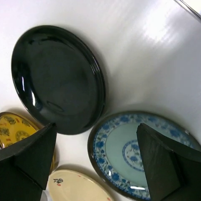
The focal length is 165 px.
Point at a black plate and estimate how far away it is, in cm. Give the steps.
Pixel: (57, 77)
Opposite edges: (29, 30), (88, 129)
Size in the image = √((88 - 29)² + (129 - 30)²) = 115 px
Actual size ≈ 14.8 cm
Distance from the camera = focal length × actual size / size in the image = 165 × 14.8 / 115 = 21.2 cm
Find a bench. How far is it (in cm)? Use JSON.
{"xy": [164, 62], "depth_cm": 16.9}
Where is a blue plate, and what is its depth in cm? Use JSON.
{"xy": [130, 151], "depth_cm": 22.7}
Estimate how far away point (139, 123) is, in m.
0.204
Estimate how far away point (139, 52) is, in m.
0.176
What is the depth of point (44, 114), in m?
0.261
